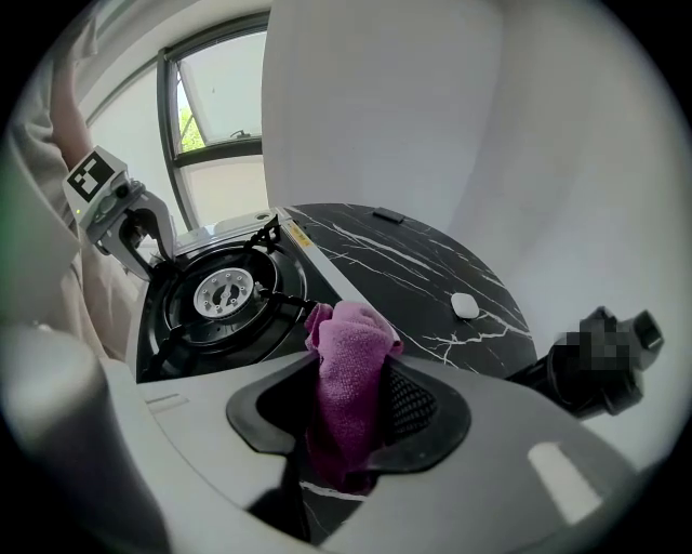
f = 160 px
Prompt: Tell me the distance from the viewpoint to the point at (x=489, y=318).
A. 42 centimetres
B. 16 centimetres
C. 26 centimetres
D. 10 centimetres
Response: C. 26 centimetres

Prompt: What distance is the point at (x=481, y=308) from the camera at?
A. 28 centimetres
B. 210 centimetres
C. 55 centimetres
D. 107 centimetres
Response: A. 28 centimetres

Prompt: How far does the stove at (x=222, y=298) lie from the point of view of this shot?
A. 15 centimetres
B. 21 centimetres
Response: A. 15 centimetres

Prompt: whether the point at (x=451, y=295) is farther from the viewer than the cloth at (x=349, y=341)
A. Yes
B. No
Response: A. Yes

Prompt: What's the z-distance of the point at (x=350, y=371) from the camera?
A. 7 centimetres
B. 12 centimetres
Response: A. 7 centimetres

